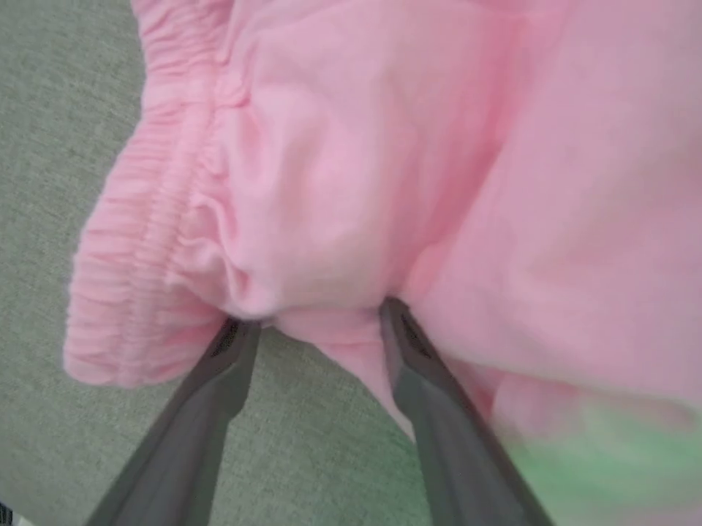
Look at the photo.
measured depth of the point at (126,19): 3.8 inches
the point at (57,131) distance from lens: 3.8 inches
sensor-to-point at (80,114) distance: 3.8 inches
depth reading for the point at (33,207): 3.8 inches
the point at (52,37) depth from viewpoint: 3.9 inches
the point at (24,250) depth value: 3.8 inches
